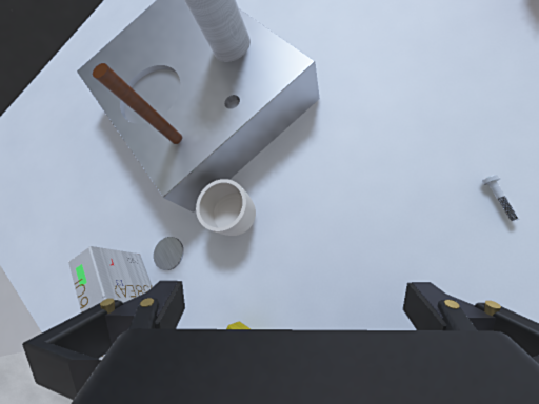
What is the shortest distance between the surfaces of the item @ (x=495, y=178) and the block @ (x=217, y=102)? about 0.11m
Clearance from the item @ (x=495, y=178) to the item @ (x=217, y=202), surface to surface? about 0.13m
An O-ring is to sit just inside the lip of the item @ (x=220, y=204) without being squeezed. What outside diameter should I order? about 0.03m
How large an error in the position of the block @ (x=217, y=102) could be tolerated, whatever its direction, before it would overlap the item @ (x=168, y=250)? about 0.02m
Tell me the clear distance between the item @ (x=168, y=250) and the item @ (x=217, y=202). about 0.03m
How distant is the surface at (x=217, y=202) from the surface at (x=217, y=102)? about 0.07m
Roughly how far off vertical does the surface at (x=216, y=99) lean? about 90°
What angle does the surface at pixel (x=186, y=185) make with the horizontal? about 89°
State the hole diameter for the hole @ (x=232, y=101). about 0.01m
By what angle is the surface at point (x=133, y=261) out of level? about 90°
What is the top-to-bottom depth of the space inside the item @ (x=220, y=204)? about 0.02m
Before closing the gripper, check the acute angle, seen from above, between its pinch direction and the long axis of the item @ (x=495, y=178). about 76°
